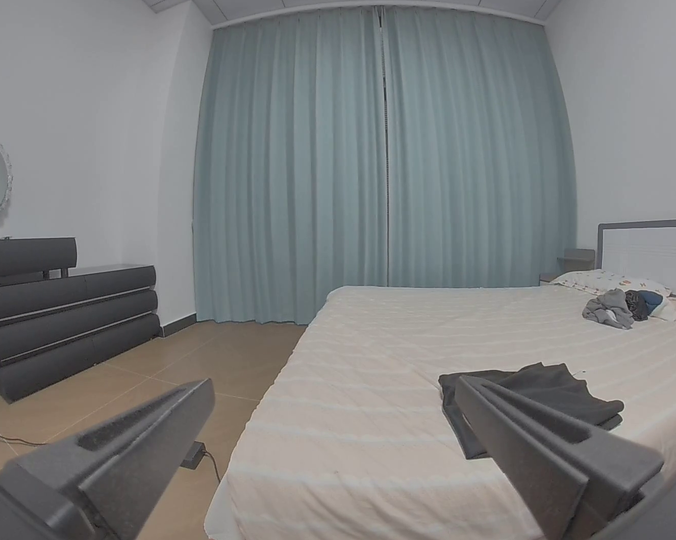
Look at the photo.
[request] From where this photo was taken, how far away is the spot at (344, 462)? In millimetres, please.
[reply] 313 millimetres
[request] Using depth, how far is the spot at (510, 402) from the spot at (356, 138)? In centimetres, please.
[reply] 205.5 centimetres
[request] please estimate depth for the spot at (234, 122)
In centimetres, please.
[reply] 195.6 centimetres
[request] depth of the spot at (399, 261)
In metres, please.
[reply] 1.905 metres
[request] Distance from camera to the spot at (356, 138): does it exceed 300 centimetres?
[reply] no
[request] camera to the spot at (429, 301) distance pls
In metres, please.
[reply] 1.261 metres
